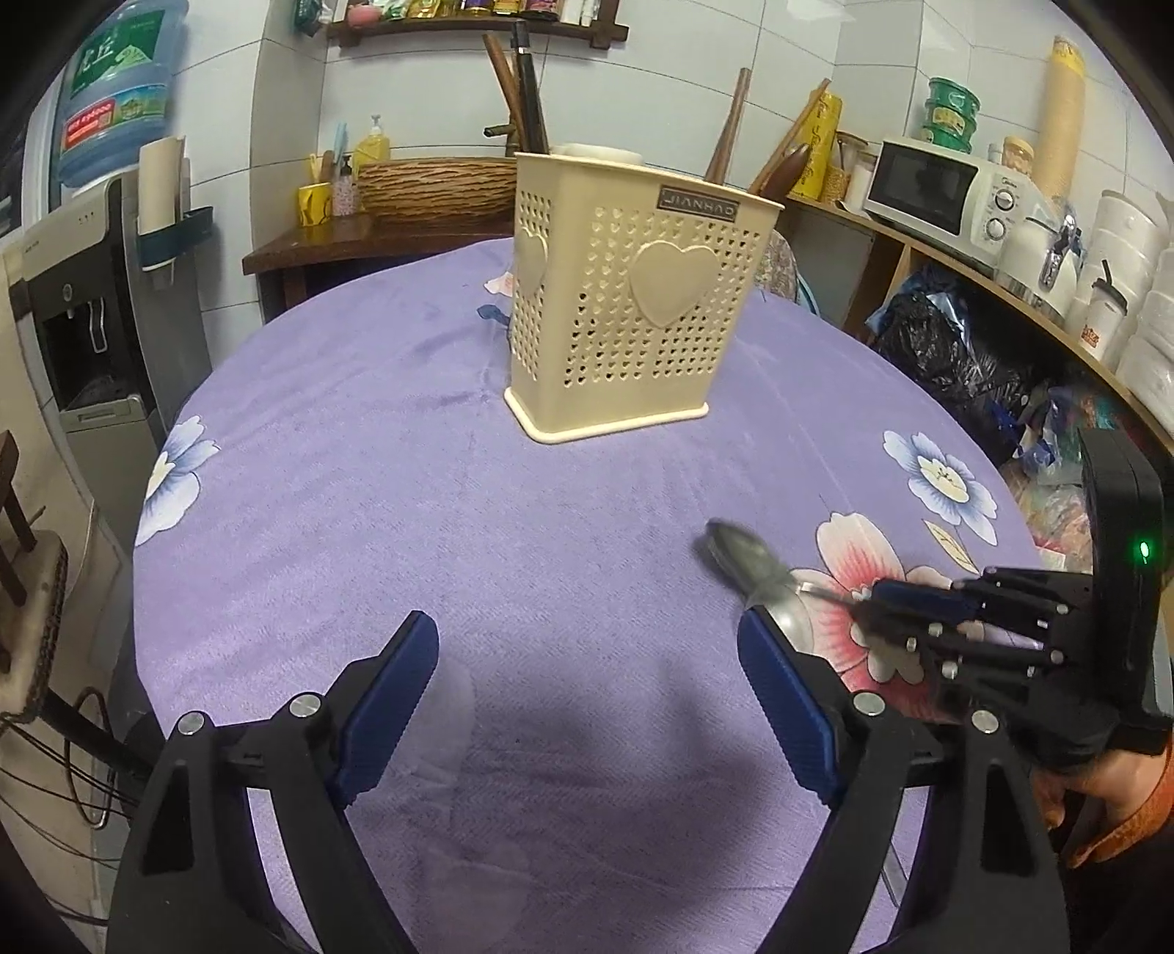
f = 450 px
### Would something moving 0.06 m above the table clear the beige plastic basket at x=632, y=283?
No

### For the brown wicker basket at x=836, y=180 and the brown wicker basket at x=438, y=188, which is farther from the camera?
Between the brown wicker basket at x=836, y=180 and the brown wicker basket at x=438, y=188, the object deeper in the scene is the brown wicker basket at x=836, y=180.

